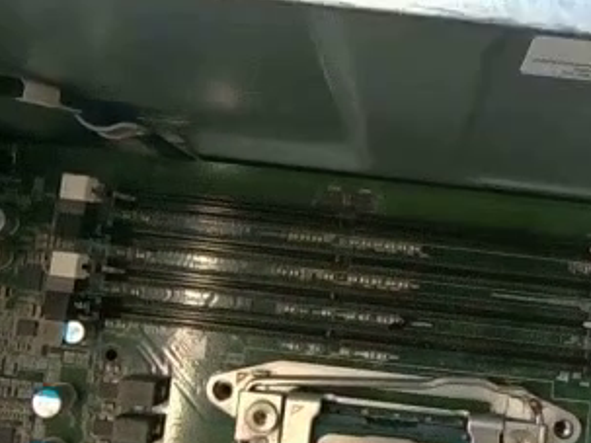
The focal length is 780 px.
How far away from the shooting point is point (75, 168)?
22.9cm

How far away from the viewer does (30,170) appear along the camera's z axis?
9.09 inches

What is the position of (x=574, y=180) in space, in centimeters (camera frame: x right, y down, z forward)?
(6.8, -1.0, 18.2)

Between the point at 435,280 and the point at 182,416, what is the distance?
0.258ft

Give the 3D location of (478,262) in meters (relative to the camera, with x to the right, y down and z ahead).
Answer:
(0.051, 0.011, 0.209)

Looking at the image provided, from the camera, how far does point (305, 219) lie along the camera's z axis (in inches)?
8.55

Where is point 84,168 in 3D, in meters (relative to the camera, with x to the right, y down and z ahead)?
(-0.058, -0.015, 0.228)

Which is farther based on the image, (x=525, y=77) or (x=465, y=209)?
(x=465, y=209)

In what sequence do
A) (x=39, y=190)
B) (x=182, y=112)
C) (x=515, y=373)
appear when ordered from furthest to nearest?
(x=39, y=190) → (x=515, y=373) → (x=182, y=112)

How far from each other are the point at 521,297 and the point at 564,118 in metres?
0.082

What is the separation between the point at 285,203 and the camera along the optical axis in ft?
0.719

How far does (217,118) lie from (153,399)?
0.260ft

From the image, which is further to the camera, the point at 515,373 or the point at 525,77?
the point at 515,373

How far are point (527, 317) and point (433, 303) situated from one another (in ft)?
0.084

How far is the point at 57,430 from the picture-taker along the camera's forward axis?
0.222 meters

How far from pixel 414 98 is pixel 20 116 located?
113mm

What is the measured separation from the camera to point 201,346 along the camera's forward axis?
219mm

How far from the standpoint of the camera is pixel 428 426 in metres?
0.204

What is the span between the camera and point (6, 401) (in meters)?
0.225

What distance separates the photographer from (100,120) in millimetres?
201

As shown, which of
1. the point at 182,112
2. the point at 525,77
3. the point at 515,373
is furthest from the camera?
the point at 515,373

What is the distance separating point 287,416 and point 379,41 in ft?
0.404
